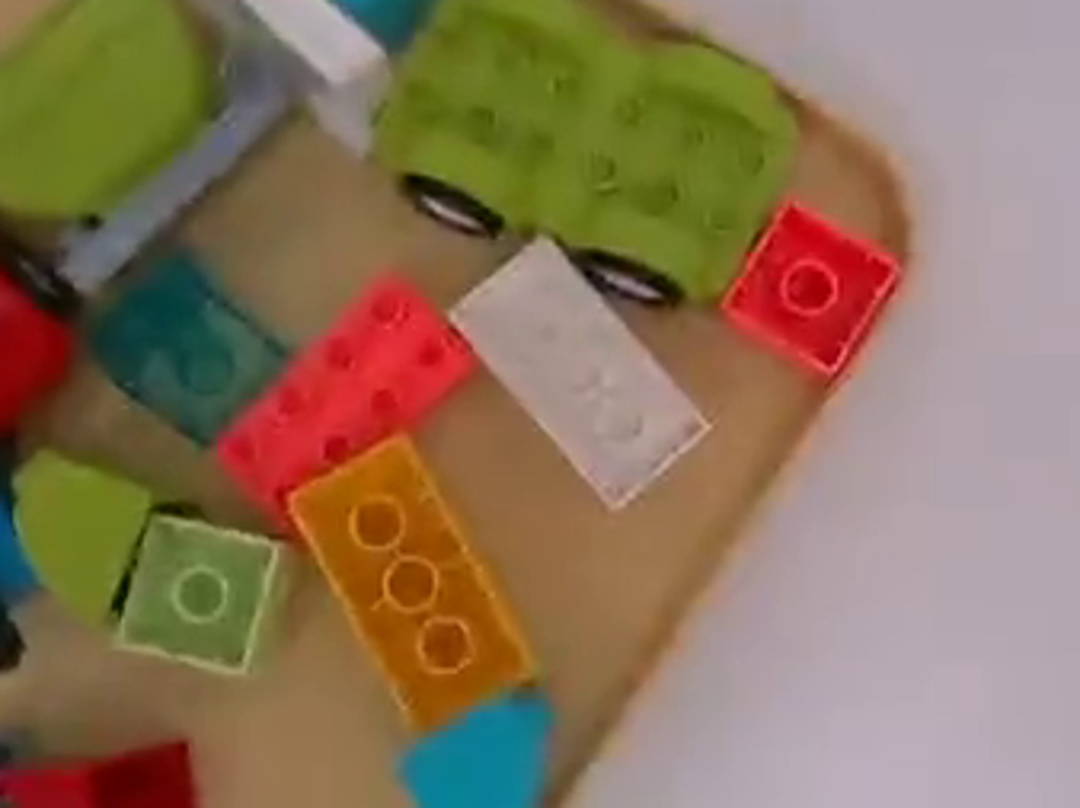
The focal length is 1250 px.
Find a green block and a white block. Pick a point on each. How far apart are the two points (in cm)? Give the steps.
Green block: pixel (202, 579), depth ≈ 29.1 cm
White block: pixel (538, 324), depth ≈ 30.9 cm
Offset in the image plane ≈ 9.8 cm
Depth offset = 30.9 - 29.1 = 1.8 cm
Total distance = sqrt(offset in the image plane^2 + depth offset^2) = sqrt(9.8^2 + 1.8^2) = 10.0 cm
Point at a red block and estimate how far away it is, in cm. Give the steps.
Position in the image: (813, 285)
Edge pixels: (751, 252), (869, 323)
Size in the image = sqrt((869 - 751)^2 + (323 - 252)^2) = 138 px
Real size ≈ 3.3 cm
Distance from the camera = focal length * real size / size in the image = 1250 * 3.3 / 138 = 29.9 cm
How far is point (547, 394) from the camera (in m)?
0.31
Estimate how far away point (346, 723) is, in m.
0.31
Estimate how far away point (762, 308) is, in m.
0.30
